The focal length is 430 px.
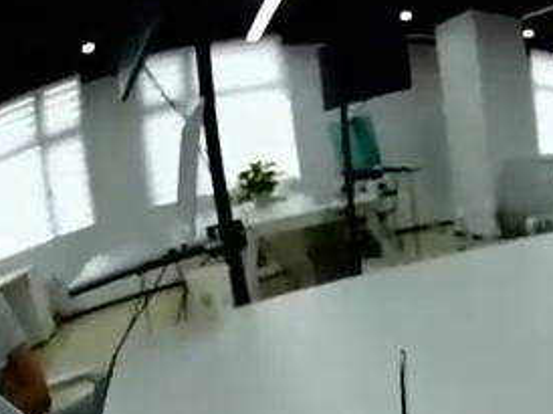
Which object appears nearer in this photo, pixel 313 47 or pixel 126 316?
pixel 126 316

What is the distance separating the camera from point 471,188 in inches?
155.29

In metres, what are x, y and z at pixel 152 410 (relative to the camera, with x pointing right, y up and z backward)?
(-0.142, -0.198, -0.399)

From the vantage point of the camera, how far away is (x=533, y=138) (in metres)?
3.762

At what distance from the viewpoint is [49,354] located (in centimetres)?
295.0

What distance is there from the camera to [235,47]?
423.3cm

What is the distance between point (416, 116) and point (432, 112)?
0.213m

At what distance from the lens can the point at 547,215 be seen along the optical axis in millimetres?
2104

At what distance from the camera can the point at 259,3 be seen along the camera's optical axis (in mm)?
3761

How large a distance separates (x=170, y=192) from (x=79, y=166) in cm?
101.3

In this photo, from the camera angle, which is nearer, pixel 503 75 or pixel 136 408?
pixel 136 408

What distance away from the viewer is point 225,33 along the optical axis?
4201 millimetres

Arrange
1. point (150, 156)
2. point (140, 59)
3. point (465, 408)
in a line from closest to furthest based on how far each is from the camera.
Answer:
point (465, 408) < point (140, 59) < point (150, 156)

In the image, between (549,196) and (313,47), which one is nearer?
(549,196)

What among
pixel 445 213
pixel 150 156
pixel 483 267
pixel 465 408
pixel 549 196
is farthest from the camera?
pixel 445 213

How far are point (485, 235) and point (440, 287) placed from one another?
2.264 metres

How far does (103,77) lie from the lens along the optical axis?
400.8 cm

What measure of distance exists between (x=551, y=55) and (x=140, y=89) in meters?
4.815

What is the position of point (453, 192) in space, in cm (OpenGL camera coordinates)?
(197.7, 20.7, -456.8)

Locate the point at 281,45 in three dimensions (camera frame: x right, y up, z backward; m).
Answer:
(-0.046, 1.706, -4.309)

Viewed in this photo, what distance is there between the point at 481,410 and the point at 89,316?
4.193 m

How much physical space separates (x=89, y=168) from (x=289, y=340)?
4.009 m

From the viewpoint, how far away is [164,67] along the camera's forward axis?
13.495 feet
